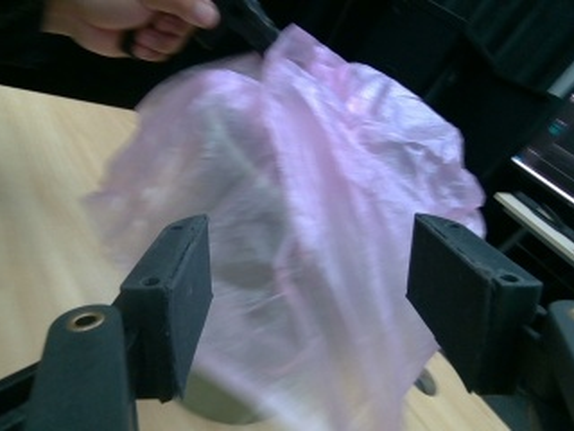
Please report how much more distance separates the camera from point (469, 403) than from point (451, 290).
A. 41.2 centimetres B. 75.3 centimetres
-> A
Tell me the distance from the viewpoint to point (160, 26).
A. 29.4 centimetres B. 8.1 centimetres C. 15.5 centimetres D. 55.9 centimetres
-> A
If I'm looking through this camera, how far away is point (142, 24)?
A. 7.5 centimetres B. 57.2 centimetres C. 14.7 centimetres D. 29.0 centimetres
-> D
